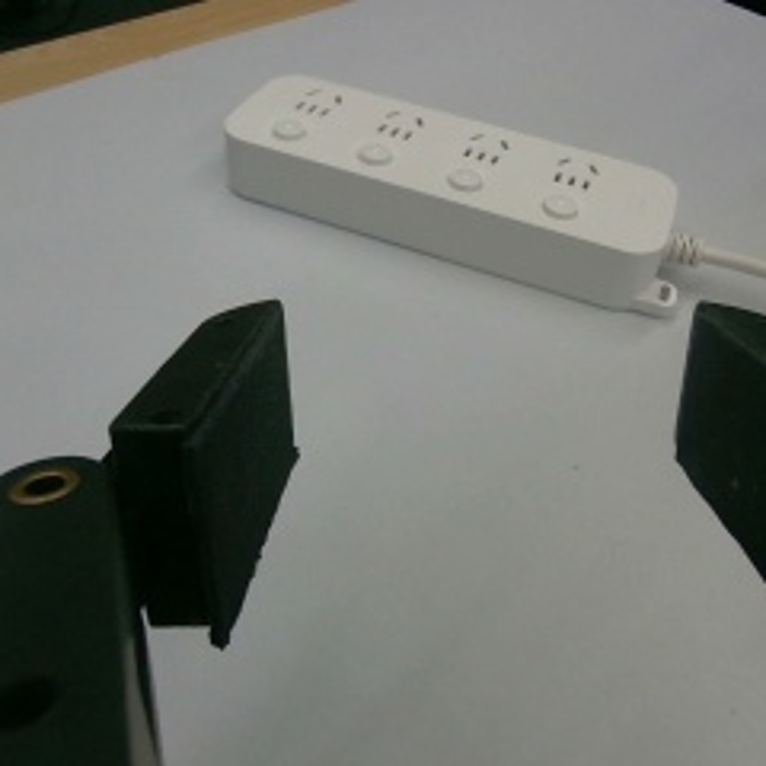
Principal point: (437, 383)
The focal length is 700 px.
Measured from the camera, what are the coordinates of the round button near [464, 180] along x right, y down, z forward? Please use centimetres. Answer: (1.1, -8.7, 29.7)
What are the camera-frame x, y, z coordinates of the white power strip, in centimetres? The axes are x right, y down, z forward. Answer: (4.6, -7.0, 28.9)
